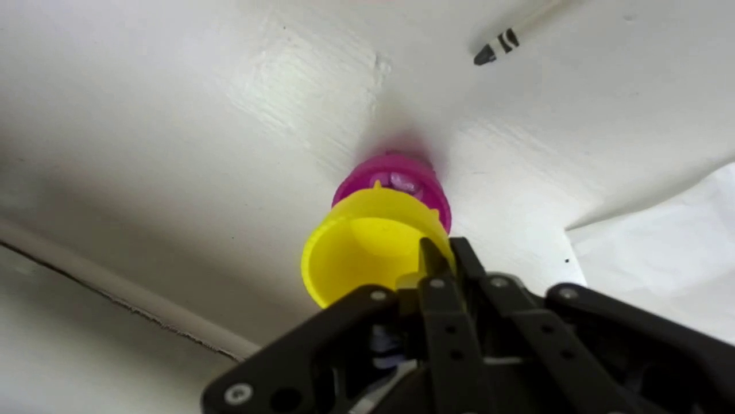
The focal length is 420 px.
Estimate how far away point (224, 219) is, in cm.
25.9
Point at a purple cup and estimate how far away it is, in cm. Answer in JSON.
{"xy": [404, 174], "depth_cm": 19.6}
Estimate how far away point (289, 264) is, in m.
0.27
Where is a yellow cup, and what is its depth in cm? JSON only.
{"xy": [335, 265], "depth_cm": 18.4}
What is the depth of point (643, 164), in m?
0.20
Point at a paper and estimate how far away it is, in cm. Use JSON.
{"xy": [654, 253], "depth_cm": 22.5}
